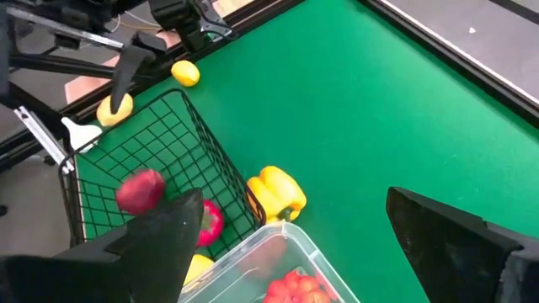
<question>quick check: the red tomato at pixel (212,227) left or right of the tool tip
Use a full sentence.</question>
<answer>In this image, the red tomato at pixel (212,227) sits on the gripper's left.</answer>
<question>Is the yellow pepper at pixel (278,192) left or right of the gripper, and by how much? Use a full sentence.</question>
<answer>To line the gripper up with the yellow pepper at pixel (278,192), it needs to move 0.6 centimeters to the left.</answer>
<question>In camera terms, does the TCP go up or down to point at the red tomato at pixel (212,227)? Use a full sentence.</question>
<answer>In this camera frame, the fingers aim at the red tomato at pixel (212,227) once they move down.</answer>
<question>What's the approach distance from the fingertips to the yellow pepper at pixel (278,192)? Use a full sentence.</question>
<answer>The forward distance from the fingertips along the gripper's pointing direction to the yellow pepper at pixel (278,192) is 23.6 centimeters.</answer>
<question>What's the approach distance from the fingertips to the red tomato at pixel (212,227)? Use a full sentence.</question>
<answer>The forward offset of the red tomato at pixel (212,227) from the gripper's fingertips along the approach axis is 23.6 centimeters.</answer>
